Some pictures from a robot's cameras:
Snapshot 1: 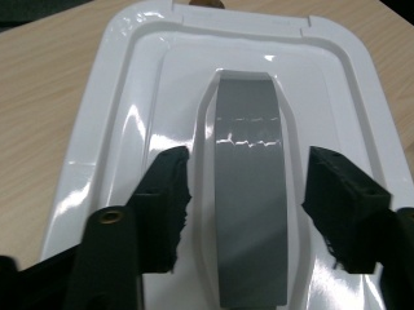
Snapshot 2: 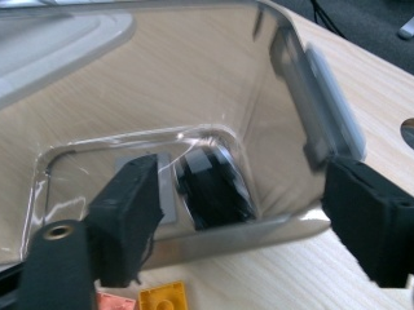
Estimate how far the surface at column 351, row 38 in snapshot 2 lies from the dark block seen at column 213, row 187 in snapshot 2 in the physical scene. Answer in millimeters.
1426 mm.
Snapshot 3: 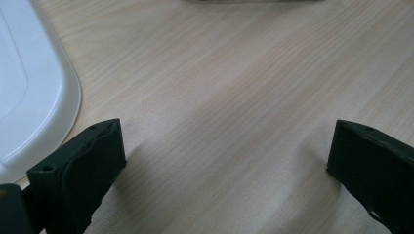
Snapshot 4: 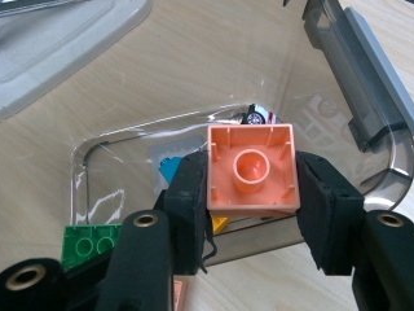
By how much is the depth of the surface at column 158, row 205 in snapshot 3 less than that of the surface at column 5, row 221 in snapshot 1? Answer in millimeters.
153 mm.
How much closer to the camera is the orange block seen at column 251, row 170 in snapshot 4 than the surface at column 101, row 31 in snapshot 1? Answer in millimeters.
249 mm.
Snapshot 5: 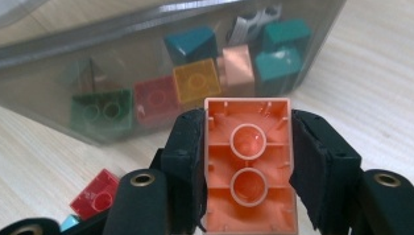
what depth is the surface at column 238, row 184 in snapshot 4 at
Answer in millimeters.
93 mm.
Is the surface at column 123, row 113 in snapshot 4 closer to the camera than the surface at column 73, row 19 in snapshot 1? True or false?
True.
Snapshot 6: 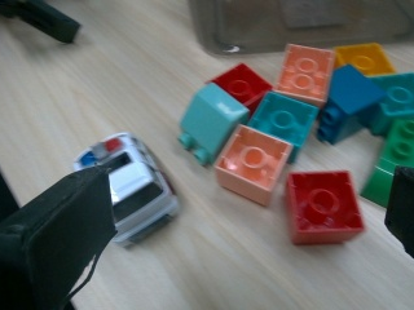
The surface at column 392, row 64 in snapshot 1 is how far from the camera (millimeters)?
360 mm.
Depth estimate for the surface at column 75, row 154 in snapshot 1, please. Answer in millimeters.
132 mm.
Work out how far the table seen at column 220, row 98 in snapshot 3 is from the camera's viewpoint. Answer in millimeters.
114 mm.
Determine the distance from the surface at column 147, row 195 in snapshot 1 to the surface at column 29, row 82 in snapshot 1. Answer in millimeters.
304 mm.
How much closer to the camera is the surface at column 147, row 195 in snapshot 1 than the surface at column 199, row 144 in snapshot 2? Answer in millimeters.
205 mm.
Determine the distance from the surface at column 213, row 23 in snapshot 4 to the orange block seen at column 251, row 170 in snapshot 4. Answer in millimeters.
276 mm.
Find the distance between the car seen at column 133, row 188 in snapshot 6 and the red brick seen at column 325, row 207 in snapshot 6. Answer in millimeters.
95 mm.
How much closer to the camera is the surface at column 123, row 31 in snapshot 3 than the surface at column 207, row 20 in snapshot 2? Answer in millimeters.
60 mm.
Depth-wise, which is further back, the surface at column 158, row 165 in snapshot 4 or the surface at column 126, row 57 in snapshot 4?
The surface at column 126, row 57 in snapshot 4.
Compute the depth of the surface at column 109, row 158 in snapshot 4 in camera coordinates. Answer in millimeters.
270 mm.
